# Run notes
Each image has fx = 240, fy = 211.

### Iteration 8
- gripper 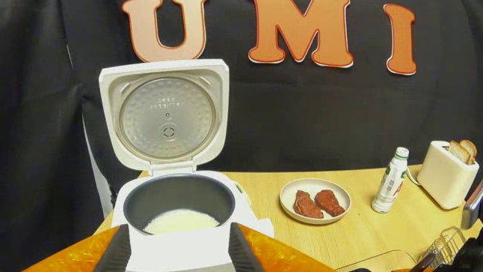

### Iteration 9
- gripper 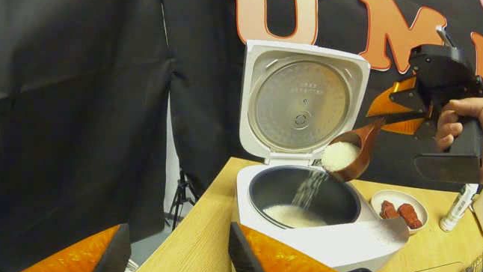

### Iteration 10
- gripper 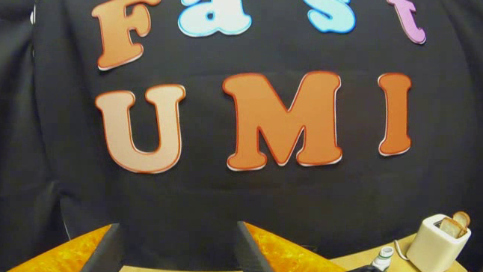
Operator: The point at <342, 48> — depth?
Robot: 642mm
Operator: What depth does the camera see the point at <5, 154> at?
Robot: 495mm
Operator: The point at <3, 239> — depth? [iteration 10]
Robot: 404mm
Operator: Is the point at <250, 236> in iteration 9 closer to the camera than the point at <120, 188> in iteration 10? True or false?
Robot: true
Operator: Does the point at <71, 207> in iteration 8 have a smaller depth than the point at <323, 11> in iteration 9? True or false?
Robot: false
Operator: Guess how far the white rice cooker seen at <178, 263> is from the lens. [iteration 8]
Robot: 244mm
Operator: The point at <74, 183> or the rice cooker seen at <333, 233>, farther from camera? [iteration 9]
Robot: the point at <74, 183>
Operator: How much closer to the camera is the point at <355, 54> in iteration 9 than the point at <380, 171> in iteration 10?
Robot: 282mm
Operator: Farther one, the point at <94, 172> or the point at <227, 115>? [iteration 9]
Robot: the point at <227, 115>
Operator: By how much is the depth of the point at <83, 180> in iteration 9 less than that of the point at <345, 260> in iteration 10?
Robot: 97mm
